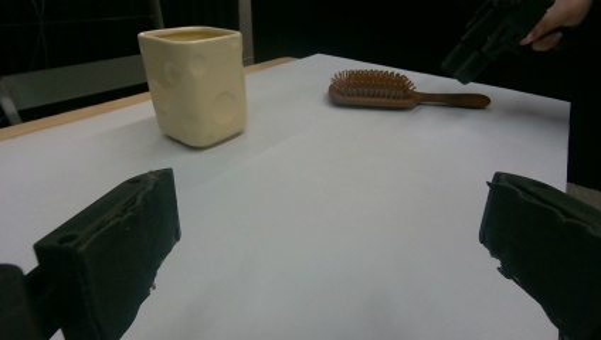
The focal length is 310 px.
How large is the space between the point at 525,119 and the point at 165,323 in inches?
19.70

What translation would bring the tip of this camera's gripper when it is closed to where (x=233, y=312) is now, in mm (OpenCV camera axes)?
(-48, 74, 62)

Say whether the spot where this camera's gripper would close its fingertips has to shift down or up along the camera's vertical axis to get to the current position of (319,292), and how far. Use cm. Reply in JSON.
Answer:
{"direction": "down", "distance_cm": 6.8}

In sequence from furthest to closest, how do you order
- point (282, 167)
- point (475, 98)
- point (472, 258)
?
point (475, 98)
point (282, 167)
point (472, 258)

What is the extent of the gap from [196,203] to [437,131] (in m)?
0.304

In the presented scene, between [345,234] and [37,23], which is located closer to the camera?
[345,234]

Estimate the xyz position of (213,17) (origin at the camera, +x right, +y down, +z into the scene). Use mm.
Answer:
(-604, -1058, 2121)

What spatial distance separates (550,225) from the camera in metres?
0.067

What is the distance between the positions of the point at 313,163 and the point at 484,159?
0.617 ft

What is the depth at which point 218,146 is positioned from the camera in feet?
1.112

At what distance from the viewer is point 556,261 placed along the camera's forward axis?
2.62 inches

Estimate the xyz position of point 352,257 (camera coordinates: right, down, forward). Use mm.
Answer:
(36, 60, 213)

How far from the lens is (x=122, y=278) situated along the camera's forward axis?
6.5 centimetres

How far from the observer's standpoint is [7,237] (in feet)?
0.715

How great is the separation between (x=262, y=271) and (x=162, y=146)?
0.683 ft

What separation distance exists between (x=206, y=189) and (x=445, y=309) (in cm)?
20.4

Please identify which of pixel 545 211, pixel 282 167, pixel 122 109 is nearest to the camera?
pixel 545 211

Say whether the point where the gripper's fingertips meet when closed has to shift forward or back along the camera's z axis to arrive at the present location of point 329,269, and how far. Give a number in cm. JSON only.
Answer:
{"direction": "forward", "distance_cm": 9.0}

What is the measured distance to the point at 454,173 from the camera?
30.7 cm

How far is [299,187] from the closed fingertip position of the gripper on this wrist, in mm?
166

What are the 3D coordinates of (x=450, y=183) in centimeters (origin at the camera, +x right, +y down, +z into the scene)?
(14.3, 1.3, 29.3)

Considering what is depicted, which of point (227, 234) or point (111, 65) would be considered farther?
point (111, 65)

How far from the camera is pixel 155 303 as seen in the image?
0.585ft

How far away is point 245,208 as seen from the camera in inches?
9.96

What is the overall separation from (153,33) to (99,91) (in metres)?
1.562

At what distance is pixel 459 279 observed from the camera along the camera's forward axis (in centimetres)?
19.9

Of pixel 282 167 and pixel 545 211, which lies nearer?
pixel 545 211
